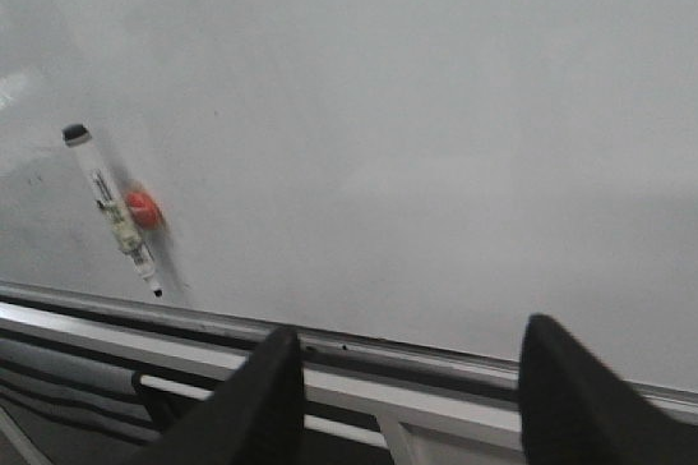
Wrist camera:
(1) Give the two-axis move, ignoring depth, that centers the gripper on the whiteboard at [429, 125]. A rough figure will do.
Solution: 0.01 meters right, 0.00 meters up
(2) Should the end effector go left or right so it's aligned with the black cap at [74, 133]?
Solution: left
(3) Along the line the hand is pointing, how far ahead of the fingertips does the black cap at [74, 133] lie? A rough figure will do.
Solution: 0.29 meters
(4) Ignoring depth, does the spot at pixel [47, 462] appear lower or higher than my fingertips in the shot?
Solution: lower
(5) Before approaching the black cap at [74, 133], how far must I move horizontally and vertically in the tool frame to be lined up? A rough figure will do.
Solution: 0.21 meters left, 0.03 meters down
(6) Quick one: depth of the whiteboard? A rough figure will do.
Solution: 0.28 meters
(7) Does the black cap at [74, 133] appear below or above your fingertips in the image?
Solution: above
